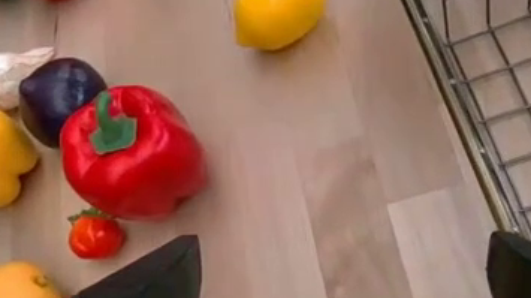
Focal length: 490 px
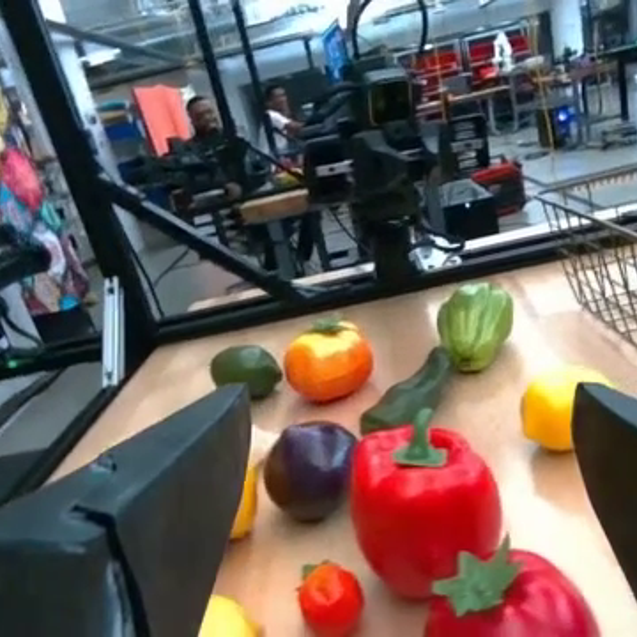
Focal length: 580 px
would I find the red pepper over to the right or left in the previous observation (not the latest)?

left

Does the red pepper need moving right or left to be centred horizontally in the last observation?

left

